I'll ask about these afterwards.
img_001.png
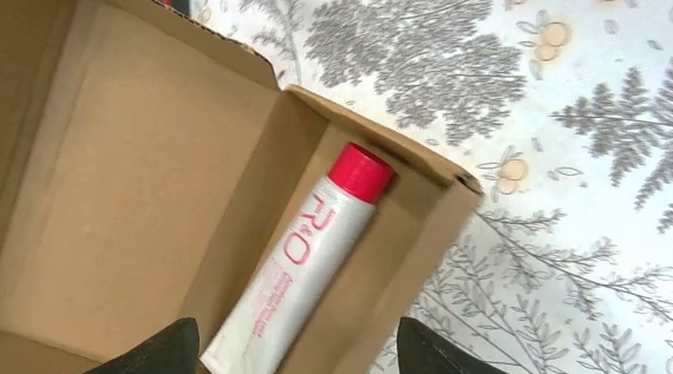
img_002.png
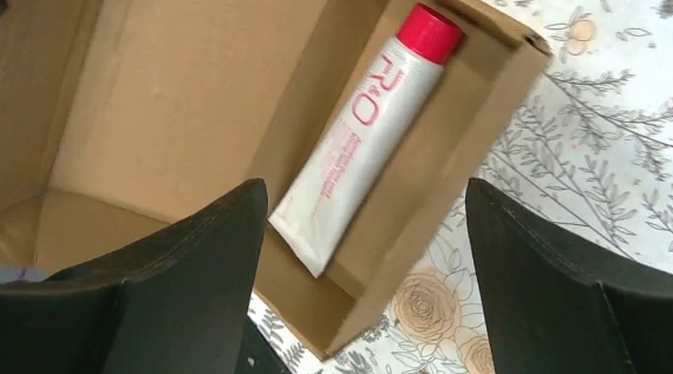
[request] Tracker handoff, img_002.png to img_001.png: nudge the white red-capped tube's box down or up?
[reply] Down.
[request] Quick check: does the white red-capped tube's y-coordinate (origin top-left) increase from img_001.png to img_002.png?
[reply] No.
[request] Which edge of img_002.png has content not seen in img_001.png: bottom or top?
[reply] Bottom.
